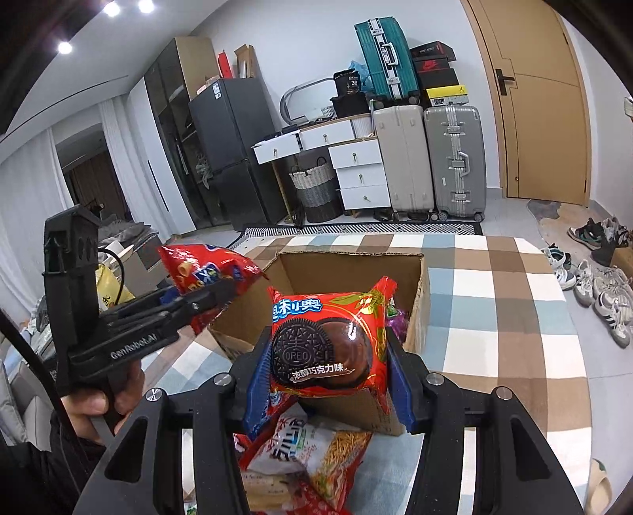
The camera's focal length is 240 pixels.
Looking at this photo, what's the depth of point (231, 160)?
(a) 15 feet
(b) 7 feet
Answer: b
Depth reading at point (442, 86)?
(a) 7 feet
(b) 4 feet
Answer: b
Could you estimate how far point (492, 218) is from the camera?
(a) 11 feet
(b) 6 feet
Answer: b
